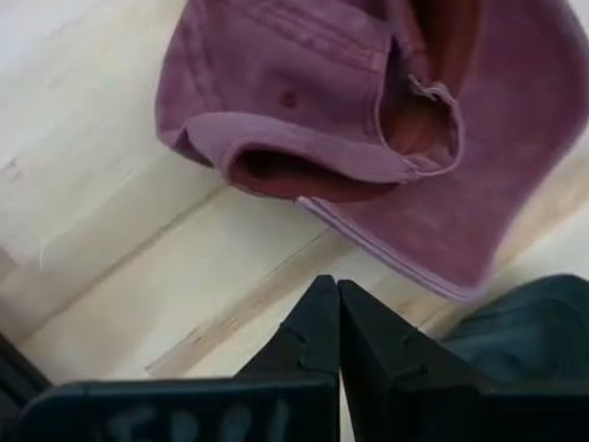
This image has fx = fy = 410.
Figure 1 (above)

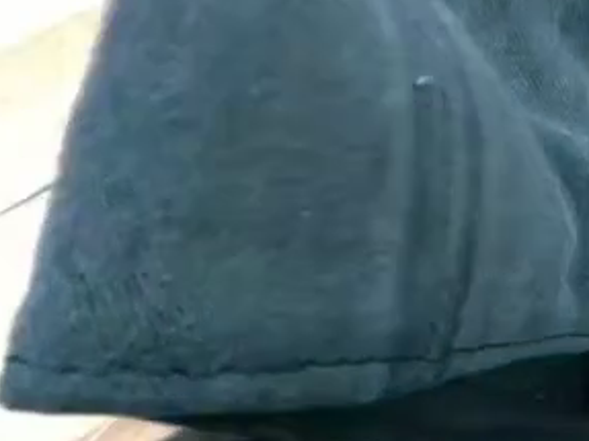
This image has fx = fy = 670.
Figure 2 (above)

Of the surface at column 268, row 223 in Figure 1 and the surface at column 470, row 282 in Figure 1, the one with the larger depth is the surface at column 268, row 223 in Figure 1.
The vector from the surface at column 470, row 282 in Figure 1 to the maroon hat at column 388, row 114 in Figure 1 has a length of 0.09 meters.
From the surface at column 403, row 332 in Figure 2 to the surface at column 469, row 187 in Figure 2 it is 0.02 meters.
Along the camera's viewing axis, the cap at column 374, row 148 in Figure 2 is 0.09 meters out.
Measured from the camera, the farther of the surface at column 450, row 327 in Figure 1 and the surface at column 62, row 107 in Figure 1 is the surface at column 450, row 327 in Figure 1.
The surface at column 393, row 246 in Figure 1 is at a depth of 0.17 meters.
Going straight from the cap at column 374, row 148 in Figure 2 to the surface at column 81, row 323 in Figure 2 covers 0.04 meters.
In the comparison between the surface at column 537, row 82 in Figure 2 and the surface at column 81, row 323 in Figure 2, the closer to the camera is the surface at column 81, row 323 in Figure 2.
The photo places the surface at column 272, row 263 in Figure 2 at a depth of 0.08 meters.
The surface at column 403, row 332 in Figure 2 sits 0.09 meters from the camera.
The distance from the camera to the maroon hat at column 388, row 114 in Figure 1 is 0.20 meters.
